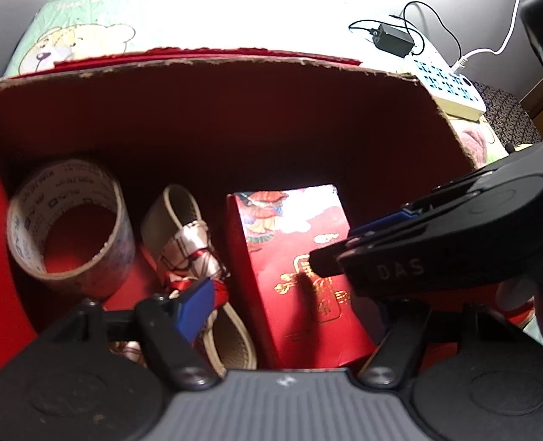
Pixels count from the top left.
Input: Give an estimate of the distance between pixel (x=153, y=282) and pixel (x=126, y=90).
A) 0.233 m
B) 0.132 m
Output: B)
Input: What is the depth value of pixel (x=208, y=120)?
A) 0.190 m
B) 0.107 m
Output: A)
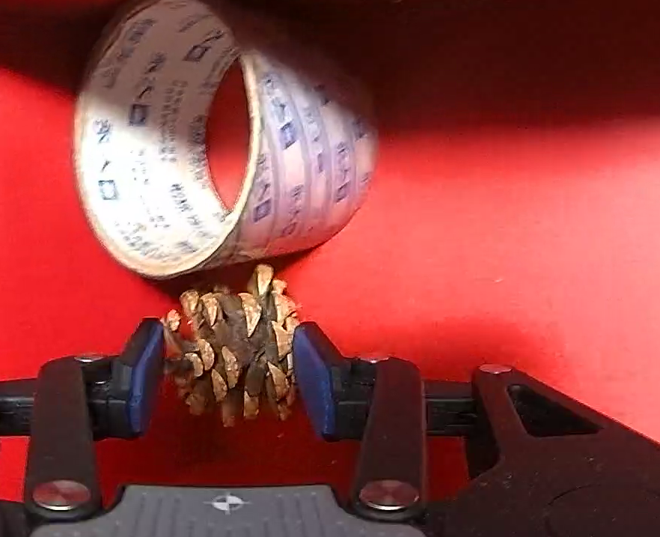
Input: Give an estimate of the distance between pixel (x=106, y=198) and pixel (x=560, y=283).
A) 0.155 m
B) 0.103 m
C) 0.234 m
D) 0.353 m
Output: A)
Input: What is the depth value of pixel (x=90, y=223)?
A) 0.200 m
B) 0.127 m
Output: A)
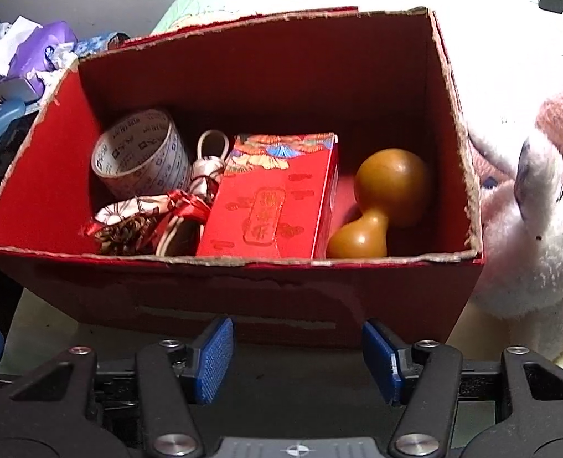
Input: Give an estimate of the distance between pixel (x=428, y=21) and pixel (x=330, y=176).
A) 0.091 m
B) 0.063 m
C) 0.132 m
D) 0.192 m
Output: C)
Input: What is the depth value of pixel (x=427, y=217)?
A) 0.287 m
B) 0.132 m
C) 0.624 m
D) 1.359 m
Output: A)
